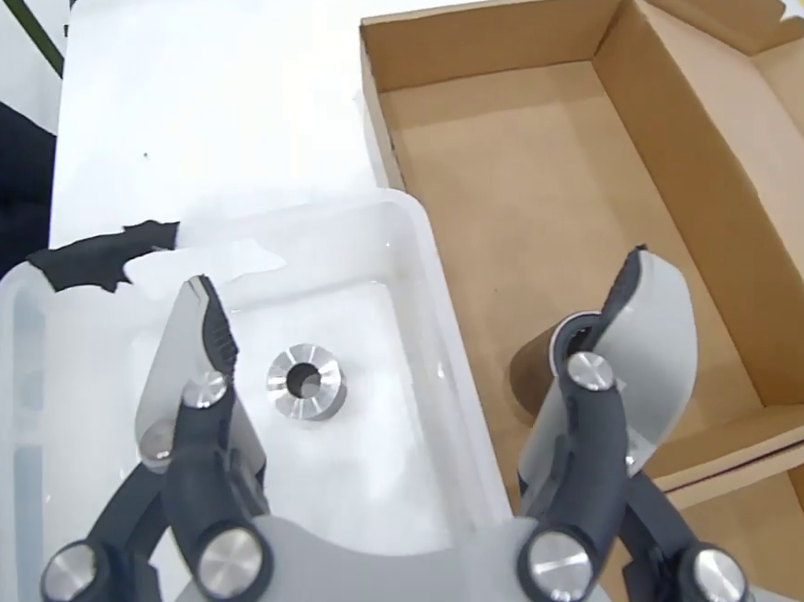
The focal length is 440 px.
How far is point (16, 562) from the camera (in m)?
0.152
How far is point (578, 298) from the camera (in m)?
0.298
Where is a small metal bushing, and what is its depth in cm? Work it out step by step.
Location: (305, 380)
Opposite edges: (266, 382), (345, 382)
Size in the image = 345 - 266 = 79 px
True size ≈ 4.0 cm
Depth = focal length × true size / size in the image = 440 × 4.0 / 79 = 22.3 cm
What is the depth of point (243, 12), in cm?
38.3
